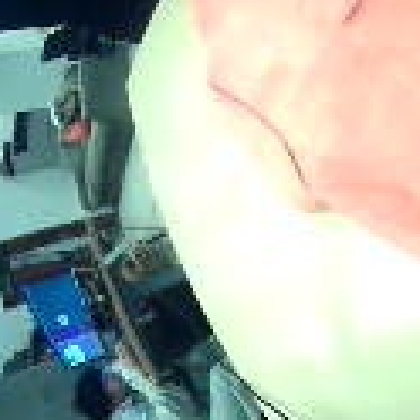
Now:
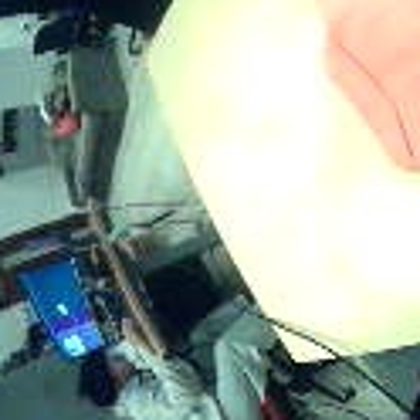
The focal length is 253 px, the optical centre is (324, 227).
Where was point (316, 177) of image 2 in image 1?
[284, 270]
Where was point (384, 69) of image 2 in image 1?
[361, 160]
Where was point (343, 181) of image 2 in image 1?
[315, 283]
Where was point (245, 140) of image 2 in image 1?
[209, 206]
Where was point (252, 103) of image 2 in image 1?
[214, 163]
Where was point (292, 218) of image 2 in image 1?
[261, 305]
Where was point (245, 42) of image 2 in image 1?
[206, 83]
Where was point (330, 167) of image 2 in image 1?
[299, 263]
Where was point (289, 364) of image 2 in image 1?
hidden
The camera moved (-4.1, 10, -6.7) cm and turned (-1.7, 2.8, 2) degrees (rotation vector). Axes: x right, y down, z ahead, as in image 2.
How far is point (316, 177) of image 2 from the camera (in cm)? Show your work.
In image 1: (284, 270)
Lens distortion: small
With the camera's turn undone = (284, 270) rotated by (1.7, -2.8, -2) degrees = (273, 264)
Shift in y = 264 - 177 = 87 px
Pixels from centre = 264 - 227 = 37 px
Depth = (focal length · move down - pixels from centre · move ahead) / shift = (253 · 10 - 37 · (-6.7)) / 87 = (2530 - (-247.9)) / 87 = 2777.9 / 87 = 31.9 cm
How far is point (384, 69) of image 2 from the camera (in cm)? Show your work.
In image 1: (361, 160)
Lens distortion: too large to triangulate
Depth by eye ≈ 20.0 cm
